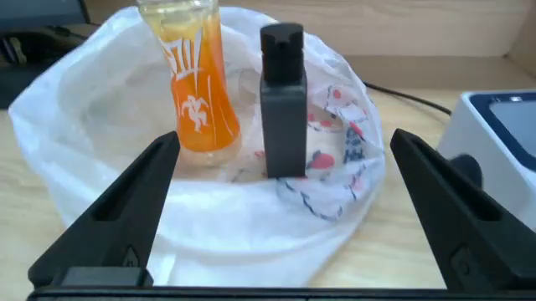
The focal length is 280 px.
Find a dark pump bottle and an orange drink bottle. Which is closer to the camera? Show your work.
Dark pump bottle: at (283, 117), depth ≈ 21.0 cm
Orange drink bottle: at (197, 109), depth ≈ 25.1 cm
Depths: 21.0 < 25.1
Closer to the camera: dark pump bottle
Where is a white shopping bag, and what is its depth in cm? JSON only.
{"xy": [75, 133], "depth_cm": 19.2}
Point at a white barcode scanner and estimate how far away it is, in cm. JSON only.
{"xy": [502, 125], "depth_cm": 20.7}
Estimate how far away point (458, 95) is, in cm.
37.7
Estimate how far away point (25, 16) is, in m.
0.41
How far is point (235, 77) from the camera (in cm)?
35.7
